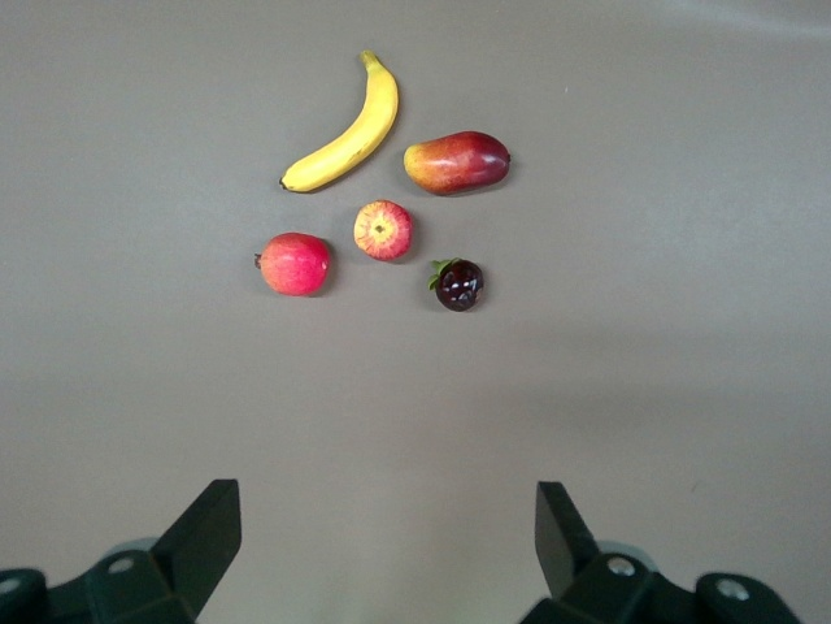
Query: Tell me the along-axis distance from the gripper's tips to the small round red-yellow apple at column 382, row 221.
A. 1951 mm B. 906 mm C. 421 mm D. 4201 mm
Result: C
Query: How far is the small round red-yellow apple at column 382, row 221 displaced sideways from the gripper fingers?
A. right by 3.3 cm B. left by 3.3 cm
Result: B
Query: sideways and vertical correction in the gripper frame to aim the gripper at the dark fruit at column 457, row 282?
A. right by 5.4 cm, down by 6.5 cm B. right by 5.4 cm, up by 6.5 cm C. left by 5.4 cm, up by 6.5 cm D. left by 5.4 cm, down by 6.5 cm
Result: B
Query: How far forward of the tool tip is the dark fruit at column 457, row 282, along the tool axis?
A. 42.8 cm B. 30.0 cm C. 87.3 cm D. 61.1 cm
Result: A
